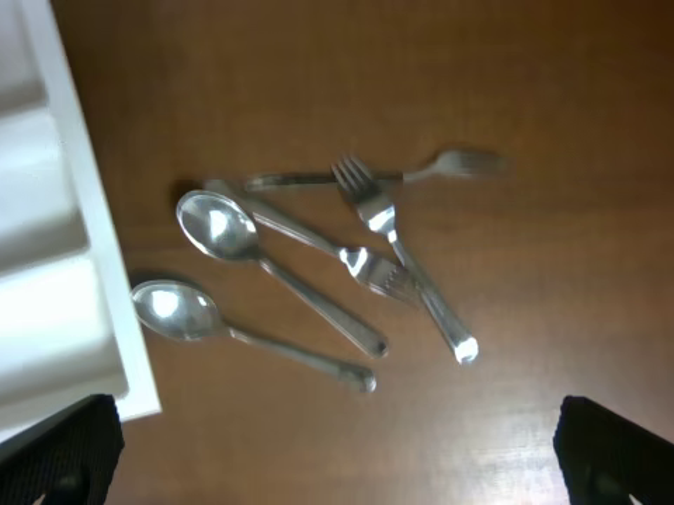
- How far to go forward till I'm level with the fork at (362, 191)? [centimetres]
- 27.4cm
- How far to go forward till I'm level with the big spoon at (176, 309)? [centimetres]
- 22.5cm
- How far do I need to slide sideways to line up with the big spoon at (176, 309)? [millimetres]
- left by 121mm
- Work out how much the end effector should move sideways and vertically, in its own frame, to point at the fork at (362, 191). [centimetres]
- right by 2.2cm / down by 3.5cm
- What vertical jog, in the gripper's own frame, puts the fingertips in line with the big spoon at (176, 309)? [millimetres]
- down by 114mm
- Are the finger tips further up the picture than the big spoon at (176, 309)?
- no
